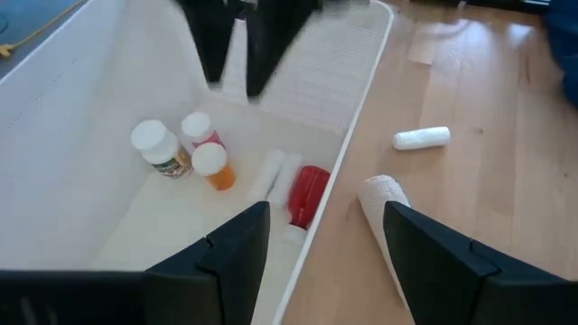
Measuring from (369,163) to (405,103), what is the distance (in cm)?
13.7

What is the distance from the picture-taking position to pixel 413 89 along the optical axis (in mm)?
508

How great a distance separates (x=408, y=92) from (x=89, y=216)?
519 millimetres

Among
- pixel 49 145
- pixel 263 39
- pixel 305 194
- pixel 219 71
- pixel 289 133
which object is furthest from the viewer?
pixel 289 133

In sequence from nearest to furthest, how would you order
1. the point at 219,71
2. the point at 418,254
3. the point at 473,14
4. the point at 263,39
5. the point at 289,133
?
the point at 418,254 → the point at 263,39 → the point at 219,71 → the point at 289,133 → the point at 473,14

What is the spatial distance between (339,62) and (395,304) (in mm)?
306

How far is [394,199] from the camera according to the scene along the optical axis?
1.196ft

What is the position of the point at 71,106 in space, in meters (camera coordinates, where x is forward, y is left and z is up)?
(0.305, 0.232, 0.063)

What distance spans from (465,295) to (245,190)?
0.388m

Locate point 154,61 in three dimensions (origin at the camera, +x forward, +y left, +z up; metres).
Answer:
(0.385, 0.181, 0.137)

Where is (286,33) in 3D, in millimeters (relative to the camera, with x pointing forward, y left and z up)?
(197, 3, 89)

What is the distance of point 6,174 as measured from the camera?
0.885ft

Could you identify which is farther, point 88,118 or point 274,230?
point 274,230

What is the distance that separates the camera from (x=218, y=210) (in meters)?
0.422

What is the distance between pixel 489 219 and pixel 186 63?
488 millimetres

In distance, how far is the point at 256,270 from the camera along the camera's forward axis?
8.9 cm

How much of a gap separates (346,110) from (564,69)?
38.0cm

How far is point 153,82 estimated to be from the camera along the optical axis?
0.397 meters

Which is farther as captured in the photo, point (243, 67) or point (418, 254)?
point (243, 67)

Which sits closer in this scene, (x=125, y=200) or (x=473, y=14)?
(x=125, y=200)

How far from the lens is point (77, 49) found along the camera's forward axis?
11.34 inches

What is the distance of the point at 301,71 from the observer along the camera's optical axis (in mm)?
402

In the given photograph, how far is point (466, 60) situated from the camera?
0.532 meters
